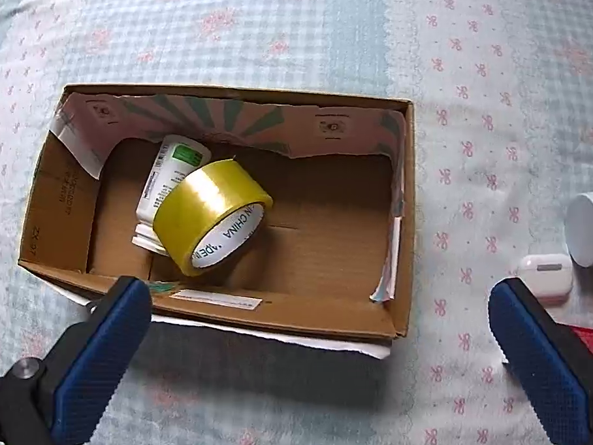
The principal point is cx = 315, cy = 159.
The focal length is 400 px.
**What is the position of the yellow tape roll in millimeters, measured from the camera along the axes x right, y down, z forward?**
(-72, 27, 282)

